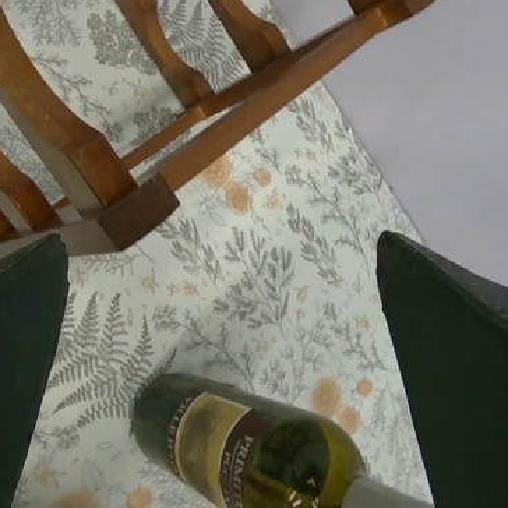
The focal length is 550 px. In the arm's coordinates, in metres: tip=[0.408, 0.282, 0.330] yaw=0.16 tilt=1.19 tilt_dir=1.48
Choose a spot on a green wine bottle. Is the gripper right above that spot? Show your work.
Green wine bottle: pixel (250, 451)
Where the gripper would land: (6, 294)
Offset right in the picture: about 0.112 m
Offset up in the picture: about -0.092 m
Picture right, in the arm's axes = (cos(yaw), sin(yaw)) = (cos(0.16), sin(0.16)) = (0.987, 0.159)
Picture up, in the arm's axes = (-sin(yaw), cos(yaw)) = (-0.159, 0.987)
Move = offset right * picture right + offset up * picture up = 0.112 * (0.987, 0.159) + (-0.092) * (-0.159, 0.987) = (0.125, -0.073) m
Target = tip + move = (0.408, 0.282) + (0.125, -0.073) = (0.533, 0.209) m
Distance to move = sqrt(0.125^2 + (-0.073)^2) = 0.145 m
Lined up (within 0.02 m)? 0.145 >= 0.02, so no
